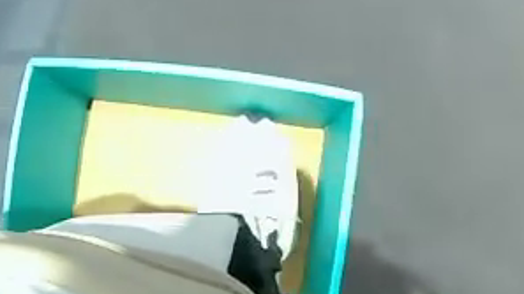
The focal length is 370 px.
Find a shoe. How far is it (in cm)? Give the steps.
Location: (251, 173)
Edges: (209, 173), (296, 194)
Apparent size = √((296 − 209)² + (194 − 173)²) = 89 px
Real size ≈ 8.6 cm
Distance from the camera = focal length × real size ÷ apparent size = 370 × 8.6 ÷ 89 = 35.8 cm
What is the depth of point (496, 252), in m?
0.46
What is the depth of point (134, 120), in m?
0.39
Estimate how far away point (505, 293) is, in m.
0.47
